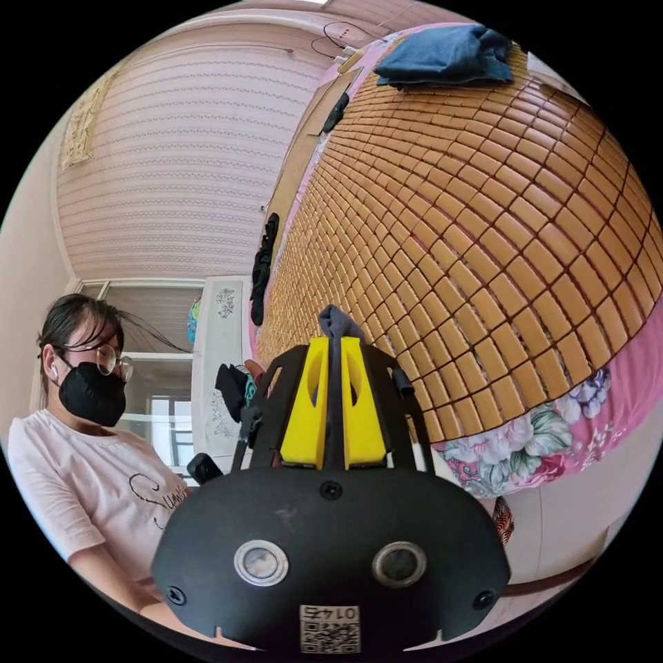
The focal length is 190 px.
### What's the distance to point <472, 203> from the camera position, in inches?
5.0 in

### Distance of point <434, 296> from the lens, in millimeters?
176 mm

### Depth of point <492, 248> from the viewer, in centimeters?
11.8 cm

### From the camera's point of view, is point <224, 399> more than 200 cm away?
No

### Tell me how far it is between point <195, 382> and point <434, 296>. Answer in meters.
1.456 m

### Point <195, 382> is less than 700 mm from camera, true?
No

